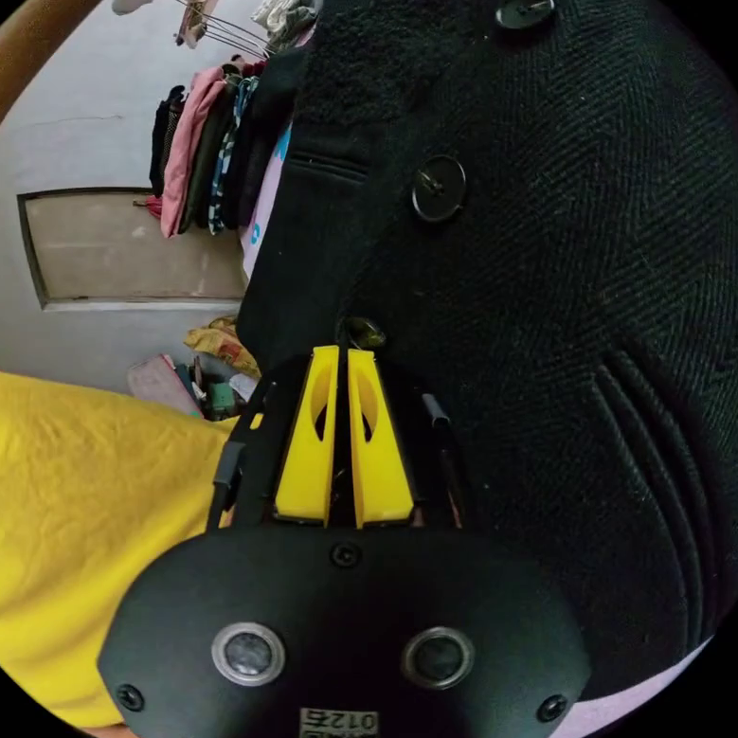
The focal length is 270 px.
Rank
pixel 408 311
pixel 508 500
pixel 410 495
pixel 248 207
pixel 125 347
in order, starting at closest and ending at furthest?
pixel 410 495 → pixel 508 500 → pixel 408 311 → pixel 248 207 → pixel 125 347

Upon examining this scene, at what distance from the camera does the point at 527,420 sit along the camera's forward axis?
0.089 meters

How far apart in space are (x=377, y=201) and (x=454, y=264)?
0.077 metres

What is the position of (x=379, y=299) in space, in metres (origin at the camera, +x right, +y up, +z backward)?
(0.006, 0.040, -0.151)

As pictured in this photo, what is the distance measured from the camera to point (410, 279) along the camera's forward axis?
0.130 meters

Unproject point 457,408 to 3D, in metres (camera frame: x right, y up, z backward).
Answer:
(0.039, -0.018, -0.116)

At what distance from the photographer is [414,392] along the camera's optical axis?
96mm

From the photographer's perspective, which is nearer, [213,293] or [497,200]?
[497,200]

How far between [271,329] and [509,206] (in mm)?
288

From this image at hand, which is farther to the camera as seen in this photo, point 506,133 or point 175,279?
point 175,279

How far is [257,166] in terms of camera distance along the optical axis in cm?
46.4

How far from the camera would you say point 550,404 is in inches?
3.23

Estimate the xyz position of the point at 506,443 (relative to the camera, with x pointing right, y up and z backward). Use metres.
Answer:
(0.054, -0.030, -0.096)

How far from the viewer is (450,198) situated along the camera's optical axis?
3.93 inches

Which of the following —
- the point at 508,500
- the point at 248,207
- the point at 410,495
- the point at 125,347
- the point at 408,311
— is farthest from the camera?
the point at 125,347

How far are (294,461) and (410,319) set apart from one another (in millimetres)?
92

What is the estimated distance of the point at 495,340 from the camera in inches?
3.86

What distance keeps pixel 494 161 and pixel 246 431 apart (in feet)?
0.445

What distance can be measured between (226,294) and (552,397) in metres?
2.564

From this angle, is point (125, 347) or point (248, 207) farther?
point (125, 347)

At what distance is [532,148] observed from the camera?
2.62 inches

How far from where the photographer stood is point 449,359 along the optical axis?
117mm

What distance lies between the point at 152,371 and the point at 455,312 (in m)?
2.431
